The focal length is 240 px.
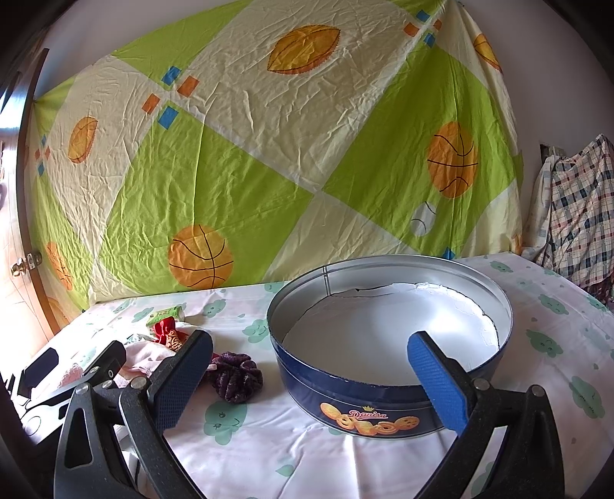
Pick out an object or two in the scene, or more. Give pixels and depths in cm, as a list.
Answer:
- dark purple scrunchie [234,376]: 21.0 cm
- round blue cookie tin [388,330]: 27.9 cm

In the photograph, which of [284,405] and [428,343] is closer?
[428,343]

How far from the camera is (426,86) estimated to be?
33.6 cm

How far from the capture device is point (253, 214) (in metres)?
0.413

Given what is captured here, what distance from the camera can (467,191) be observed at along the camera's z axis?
16.17 inches

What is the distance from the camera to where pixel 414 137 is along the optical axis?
386 millimetres

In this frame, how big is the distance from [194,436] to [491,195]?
660mm

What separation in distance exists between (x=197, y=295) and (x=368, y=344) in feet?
1.239

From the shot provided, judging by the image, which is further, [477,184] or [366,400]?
[477,184]

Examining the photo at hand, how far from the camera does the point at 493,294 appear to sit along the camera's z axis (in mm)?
215

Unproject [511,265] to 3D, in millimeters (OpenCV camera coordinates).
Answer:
(446, 2, 379)

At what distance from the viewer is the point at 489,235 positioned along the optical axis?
44.1cm

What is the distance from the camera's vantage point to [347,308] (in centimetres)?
34.4

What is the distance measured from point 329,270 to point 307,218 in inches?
4.89

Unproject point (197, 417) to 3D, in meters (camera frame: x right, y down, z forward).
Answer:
(-0.114, 0.155, 0.183)

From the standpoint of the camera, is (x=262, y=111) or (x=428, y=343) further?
(x=262, y=111)

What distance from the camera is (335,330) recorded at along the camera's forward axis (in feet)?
0.984

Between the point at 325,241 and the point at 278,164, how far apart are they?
0.573 ft
